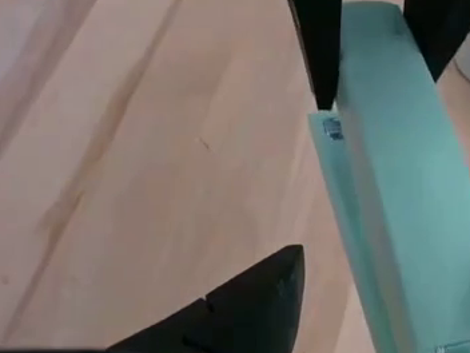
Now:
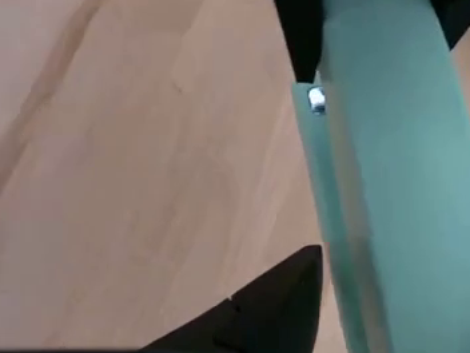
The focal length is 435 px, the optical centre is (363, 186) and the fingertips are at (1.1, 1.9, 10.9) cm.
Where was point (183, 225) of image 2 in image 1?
[213, 264]
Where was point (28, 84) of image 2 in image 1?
[81, 150]
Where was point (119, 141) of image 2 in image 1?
[157, 192]
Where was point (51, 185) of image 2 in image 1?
[99, 233]
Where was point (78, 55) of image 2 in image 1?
[124, 120]
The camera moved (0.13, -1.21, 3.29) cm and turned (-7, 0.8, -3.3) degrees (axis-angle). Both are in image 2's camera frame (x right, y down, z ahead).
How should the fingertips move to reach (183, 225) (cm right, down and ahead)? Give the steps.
Same point in image 1: (213, 264)
Lens distortion: small
Corrected for the turn = (213, 264) rotated by (7, -0.8, 3.3) degrees = (205, 202)
Parallax in y = 202 - 225 = -23 px
Pixels from centre = 202 - 186 = 16 px
Depth = (focal length · move down - pixels from centre · move ahead) / parallax = (435 · (-1.21) - 16 · 3.29) / (-23) = (-526.35 - 52.64) / (-23) = -578.99 / (-23) = 25.2 cm
Right of the camera = (x - centre x) · depth / focal length = (183 - 363) · 25.2 / 435 = -10.4 cm
Down from the camera = (y - centre y) · depth / focal length = (225 - 186) · 25.2 / 435 = 2.3 cm
From the fingertips = (right, down, depth) - fingertips = (-10.4, 2.3, 25.2) - (1.1, 1.9, 10.9) = (-11.5, 0.4, 14.3) cm
If I closed now, would that point be between the fingertips? no
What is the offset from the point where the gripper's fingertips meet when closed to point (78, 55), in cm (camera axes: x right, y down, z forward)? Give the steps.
Same point in image 1: (124, 120)
Lens distortion: small
Corrected for the turn = (124, 120) rotated by (7, -0.8, 3.3) degrees = (115, 49)
Parallax in x = 115 - 78 = 37 px
Pixels from centre = 115 - 363 = -248 px
Depth = (focal length · move right - pixels from centre · move ahead) / parallax = (435 · 0.13 - (-248) · 3.29) / 37 = (56.55 - (-815.92)) / 37 = 872.47 / 37 = 23.6 cm
Right of the camera ≈ -15.7 cm
Down from the camera ≈ -7.2 cm
From the fingertips = (right, down, depth) - fingertips = (-15.7, -7.2, 23.6) - (1.1, 1.9, 10.9) = (-16.8, -9.1, 12.7) cm
If I closed now, would that point be between the fingertips? no
